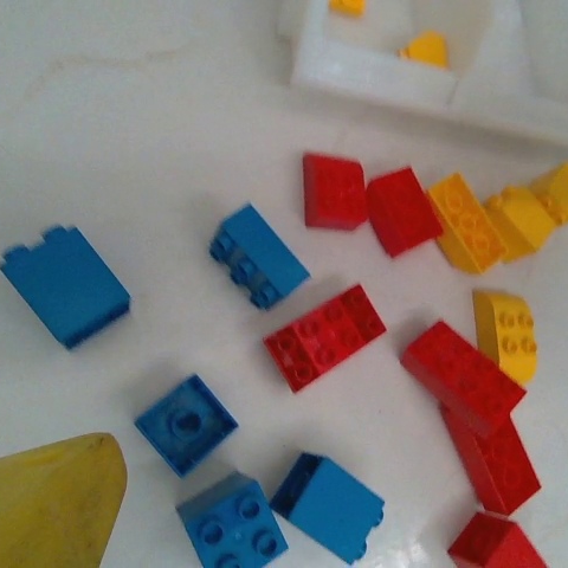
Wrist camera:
> From the orange-yellow lego near [471, 243], is the gripper toward the right or left edge of the image?
left
> Is a 40 centimeters forward movement of the gripper going to undershoot the orange-yellow lego near [471, 243] with the fingertips?
no
